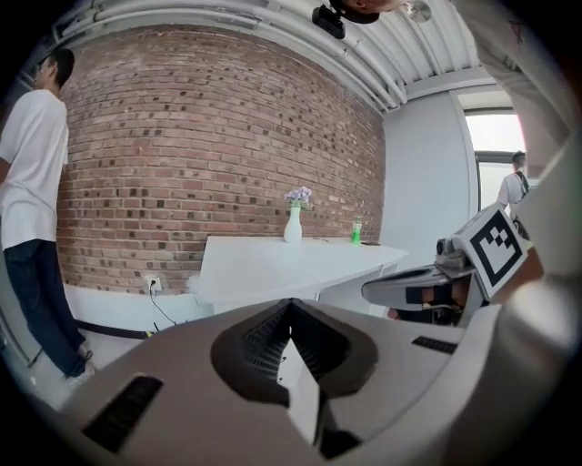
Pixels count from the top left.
Depth-wise, how much farther is the surface at x=297, y=162 than the desk at pixel x=281, y=265 in m?
~0.503 meters.
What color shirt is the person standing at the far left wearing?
White
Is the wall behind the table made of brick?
Yes, the wall behind the table is brick.
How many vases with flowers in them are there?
One
